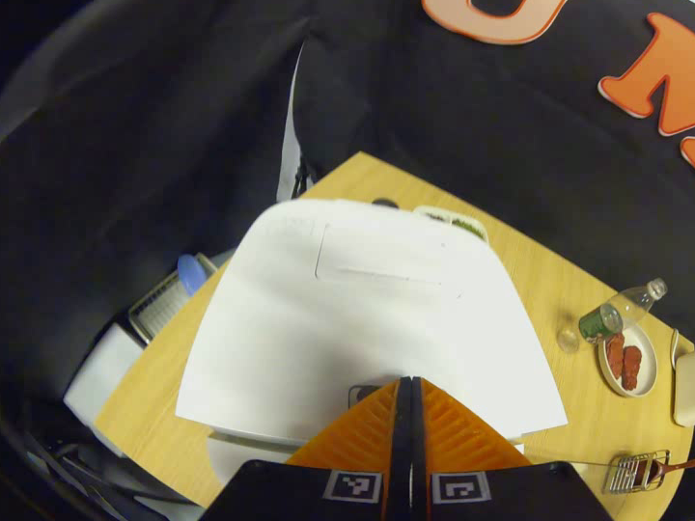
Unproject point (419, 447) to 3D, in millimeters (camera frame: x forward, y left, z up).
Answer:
(84, -20, -71)

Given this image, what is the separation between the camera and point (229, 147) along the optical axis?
76.5cm

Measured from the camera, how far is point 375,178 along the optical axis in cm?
63.0

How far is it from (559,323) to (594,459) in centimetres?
28.6

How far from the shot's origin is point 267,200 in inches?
44.71

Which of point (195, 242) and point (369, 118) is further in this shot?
point (195, 242)

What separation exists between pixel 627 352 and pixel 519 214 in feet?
1.402

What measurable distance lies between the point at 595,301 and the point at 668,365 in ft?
1.007

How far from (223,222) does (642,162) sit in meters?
1.150

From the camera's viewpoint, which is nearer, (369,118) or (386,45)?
(386,45)

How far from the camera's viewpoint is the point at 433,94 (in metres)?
0.561

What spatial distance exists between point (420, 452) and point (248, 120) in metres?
0.894

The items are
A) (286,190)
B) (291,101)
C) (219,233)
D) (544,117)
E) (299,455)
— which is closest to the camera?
(299,455)

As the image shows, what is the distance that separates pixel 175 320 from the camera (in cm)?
38.6

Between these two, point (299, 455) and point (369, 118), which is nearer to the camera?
point (299, 455)

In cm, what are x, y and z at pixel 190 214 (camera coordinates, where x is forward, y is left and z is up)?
(81.4, 46.6, 14.7)

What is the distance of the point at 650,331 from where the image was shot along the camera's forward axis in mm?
441

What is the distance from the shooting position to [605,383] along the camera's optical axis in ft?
1.144

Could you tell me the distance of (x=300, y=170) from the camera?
1043mm

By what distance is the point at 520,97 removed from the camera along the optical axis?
0.440 metres

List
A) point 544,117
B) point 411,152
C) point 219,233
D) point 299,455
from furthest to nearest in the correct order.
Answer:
point 219,233 > point 411,152 > point 544,117 > point 299,455

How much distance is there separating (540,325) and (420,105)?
580 mm

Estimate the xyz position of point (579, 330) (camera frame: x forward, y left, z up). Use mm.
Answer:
(385, -371, -134)
